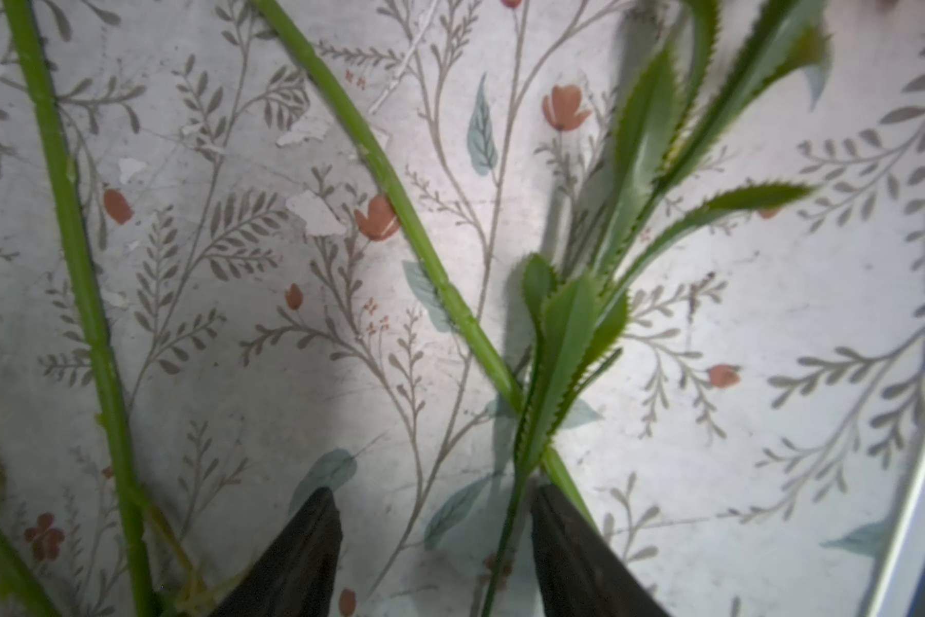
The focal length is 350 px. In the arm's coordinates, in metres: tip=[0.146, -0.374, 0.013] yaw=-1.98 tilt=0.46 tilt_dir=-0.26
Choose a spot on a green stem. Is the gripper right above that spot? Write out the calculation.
Green stem: pixel (63, 172)
Where the gripper would land: (432, 495)
Gap right in the image ≈ -0.105 m
Gap up in the image ≈ 0.086 m
Image right, in the arm's axes = (cos(yaw), sin(yaw)) = (cos(-1.98), sin(-1.98)) = (-0.398, -0.917)
Image up, in the arm's axes = (-sin(yaw), cos(yaw)) = (0.917, -0.398)
Move = gap right × image right + gap up × image up = -0.105 × (-0.398, -0.917) + 0.086 × (0.917, -0.398) = (0.121, 0.062) m
New position = tip + move = (0.146, -0.374) + (0.121, 0.062) = (0.267, -0.312) m
Distance to move = √(0.121² + 0.062²) = 0.136 m
Lined up (within 0.02 m)? 0.136 ≥ 0.02, so no
